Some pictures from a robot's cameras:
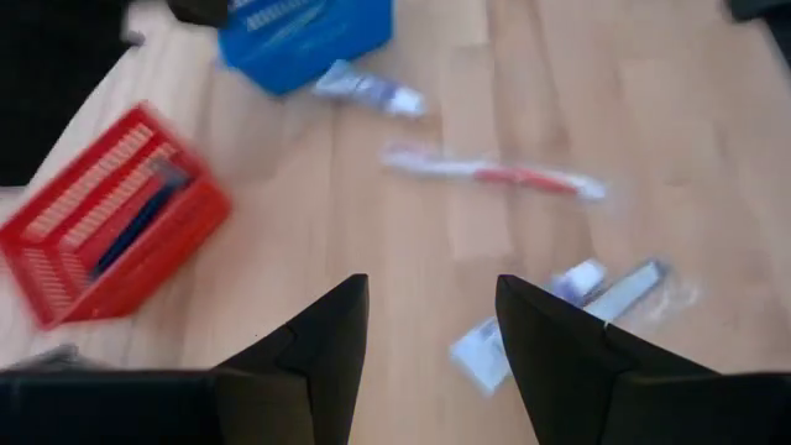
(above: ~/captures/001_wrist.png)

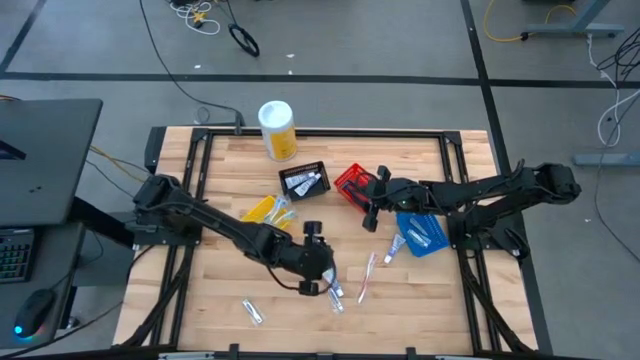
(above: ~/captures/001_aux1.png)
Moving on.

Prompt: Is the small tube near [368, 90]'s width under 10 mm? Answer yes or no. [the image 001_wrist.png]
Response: no

